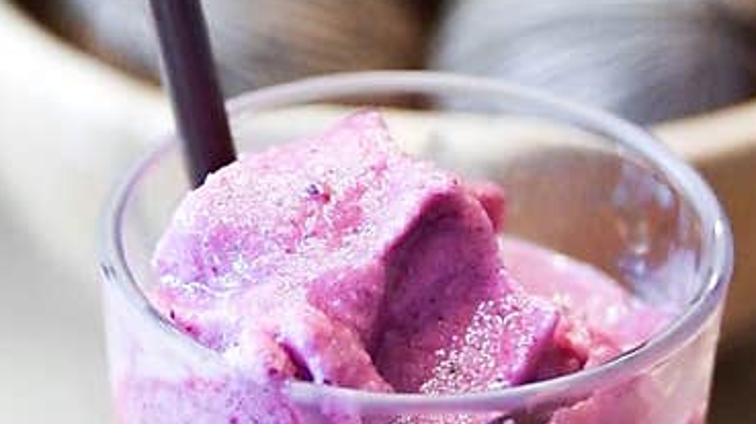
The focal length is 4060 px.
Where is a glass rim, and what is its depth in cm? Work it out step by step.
Location: (466, 103)
Endpoints: (101, 234), (728, 250)
Apparent size = sqrt((728 - 101)^2 + (250 - 234)^2) = 627 px
Actual size ≈ 8.7 cm
Distance from the camera = focal length * actual size / apparent size = 4060 * 8.7 / 627 = 56.3 cm
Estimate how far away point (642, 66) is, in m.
0.71
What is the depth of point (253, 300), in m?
0.54
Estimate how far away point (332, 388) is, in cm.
52.1
